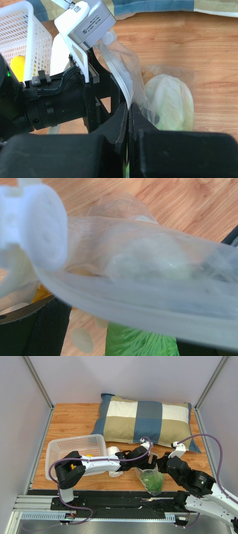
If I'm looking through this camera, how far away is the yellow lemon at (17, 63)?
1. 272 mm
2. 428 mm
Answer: 2. 428 mm
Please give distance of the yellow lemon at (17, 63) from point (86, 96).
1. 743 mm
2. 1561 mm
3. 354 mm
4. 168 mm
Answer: 3. 354 mm
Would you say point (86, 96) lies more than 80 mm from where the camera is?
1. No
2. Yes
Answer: 2. Yes
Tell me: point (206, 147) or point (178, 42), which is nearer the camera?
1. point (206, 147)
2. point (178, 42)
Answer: 1. point (206, 147)
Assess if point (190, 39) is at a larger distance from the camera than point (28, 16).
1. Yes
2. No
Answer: 2. No
